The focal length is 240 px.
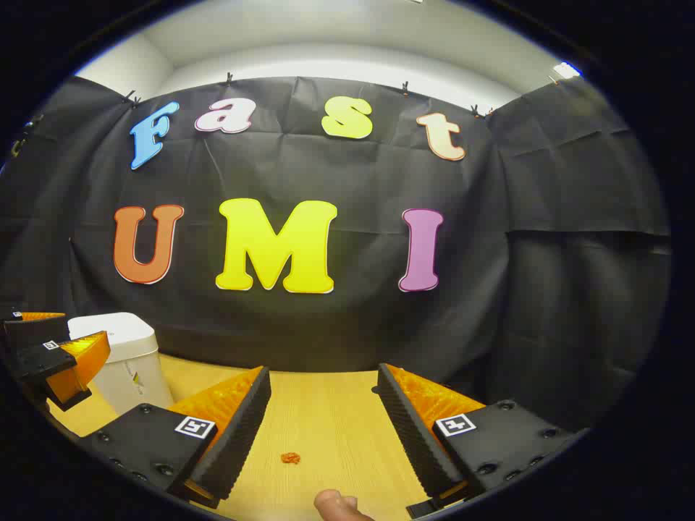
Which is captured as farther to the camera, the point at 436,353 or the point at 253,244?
the point at 436,353

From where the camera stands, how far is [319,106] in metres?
0.758

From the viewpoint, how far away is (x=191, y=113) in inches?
25.41

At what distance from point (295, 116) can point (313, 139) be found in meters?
0.163

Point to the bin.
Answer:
(124, 354)

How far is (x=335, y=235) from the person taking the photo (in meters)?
0.689

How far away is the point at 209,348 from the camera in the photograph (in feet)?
2.058

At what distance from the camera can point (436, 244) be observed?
2.405ft

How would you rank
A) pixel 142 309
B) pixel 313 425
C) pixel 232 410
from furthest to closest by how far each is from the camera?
pixel 142 309 → pixel 313 425 → pixel 232 410

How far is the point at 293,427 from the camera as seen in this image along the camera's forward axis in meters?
0.419

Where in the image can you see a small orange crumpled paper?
[290,457]

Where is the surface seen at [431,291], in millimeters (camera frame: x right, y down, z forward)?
(286, 117, 737)

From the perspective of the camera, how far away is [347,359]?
726mm

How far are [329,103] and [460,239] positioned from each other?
812 millimetres

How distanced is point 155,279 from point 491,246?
3.892ft

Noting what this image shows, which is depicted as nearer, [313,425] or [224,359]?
[313,425]

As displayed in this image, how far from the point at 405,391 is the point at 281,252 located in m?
0.603

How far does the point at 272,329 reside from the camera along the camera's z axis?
2.160 ft

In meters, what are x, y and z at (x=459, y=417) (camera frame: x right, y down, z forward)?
(0.049, 0.073, 0.066)
